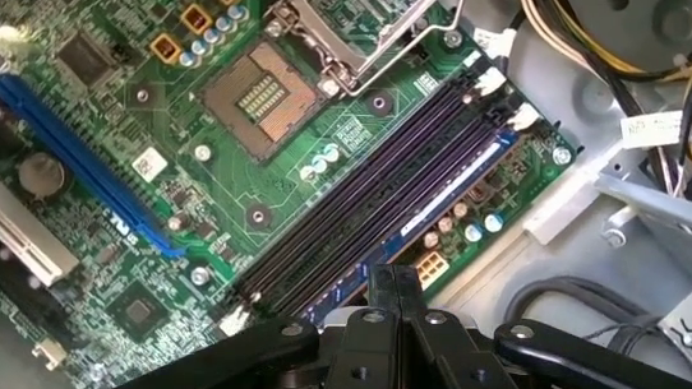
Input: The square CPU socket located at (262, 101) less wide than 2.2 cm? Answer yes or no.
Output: no
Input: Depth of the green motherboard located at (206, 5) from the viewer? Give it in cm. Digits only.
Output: 22
